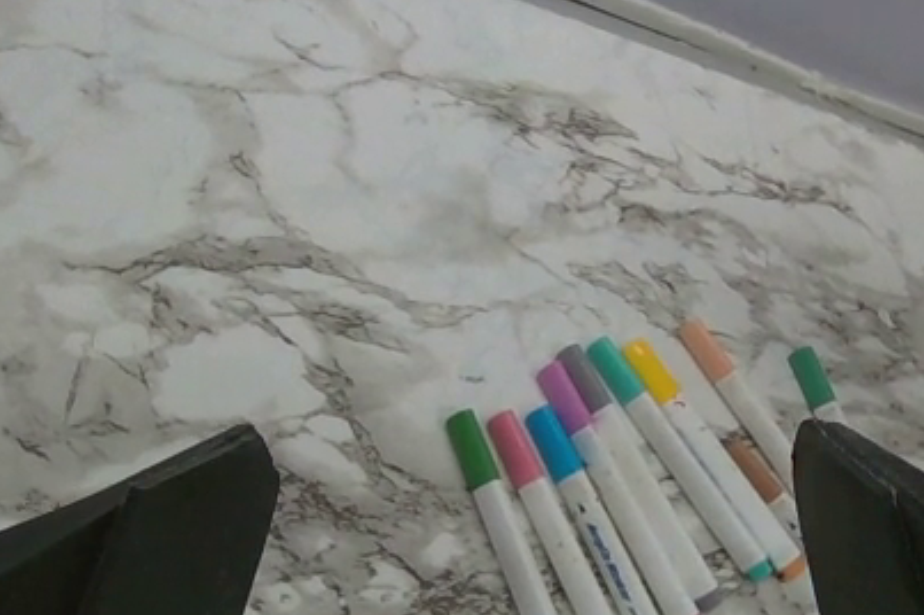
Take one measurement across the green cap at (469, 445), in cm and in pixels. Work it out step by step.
Physical size ~ 2.8 cm
Edges: (457, 415), (485, 483)
Apparent size = sqrt((485 - 457)**2 + (483 - 415)**2) = 74 px
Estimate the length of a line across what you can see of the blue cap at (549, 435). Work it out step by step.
Physical size ~ 3.1 cm
Edges: (536, 409), (570, 476)
Apparent size = sqrt((570 - 536)**2 + (476 - 409)**2) = 75 px
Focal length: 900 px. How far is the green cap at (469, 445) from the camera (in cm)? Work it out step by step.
Depth = focal length * physical size / apparent size = 900 * 2.8 / 74 = 34.1 cm
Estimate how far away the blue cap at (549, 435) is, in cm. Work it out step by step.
Depth = focal length * physical size / apparent size = 900 * 3.1 / 75 = 37.2 cm
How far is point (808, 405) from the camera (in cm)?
44.0
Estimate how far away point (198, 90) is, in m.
0.374
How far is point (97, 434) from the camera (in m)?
0.298
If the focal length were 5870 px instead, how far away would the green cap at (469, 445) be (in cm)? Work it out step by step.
Depth = focal length * physical size / apparent size = 5870 * 2.8 / 74 = 222.1 cm
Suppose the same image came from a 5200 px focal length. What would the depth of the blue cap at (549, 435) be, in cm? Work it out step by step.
Depth = focal length * physical size / apparent size = 5200 * 3.1 / 75 = 214.9 cm
